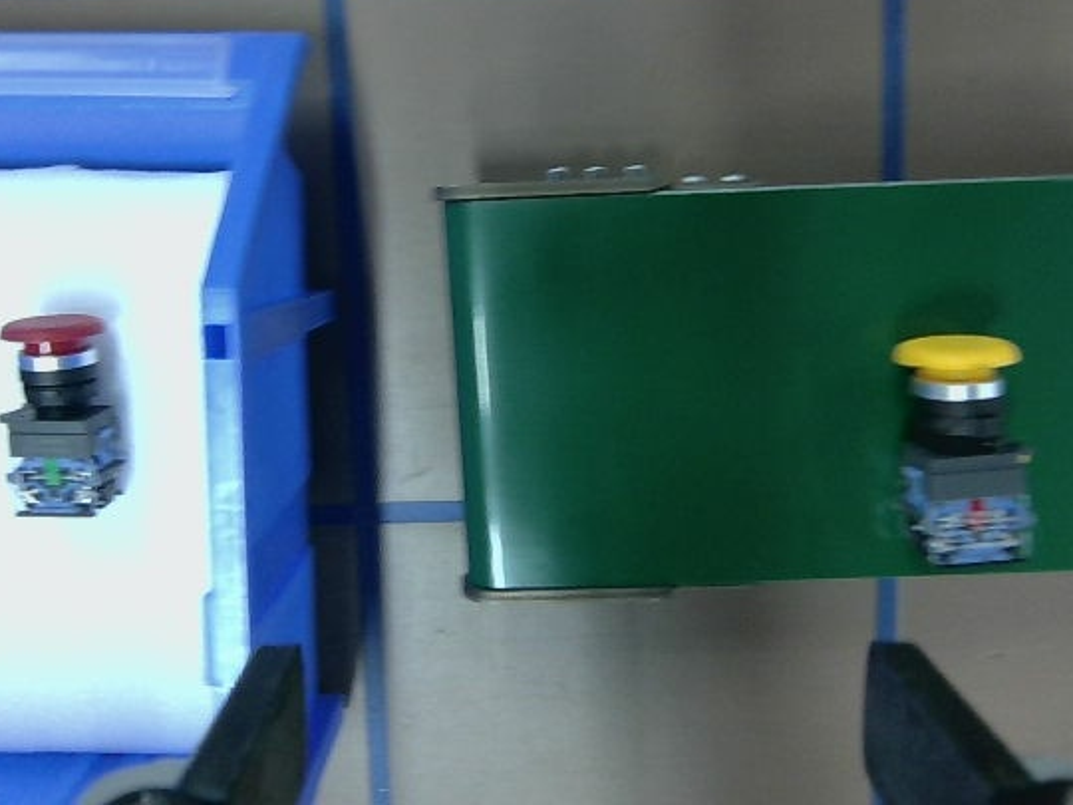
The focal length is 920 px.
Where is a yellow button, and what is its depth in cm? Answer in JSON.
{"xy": [950, 358], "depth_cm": 33.1}
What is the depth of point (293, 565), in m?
0.388
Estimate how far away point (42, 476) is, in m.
0.373
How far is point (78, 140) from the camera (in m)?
0.374
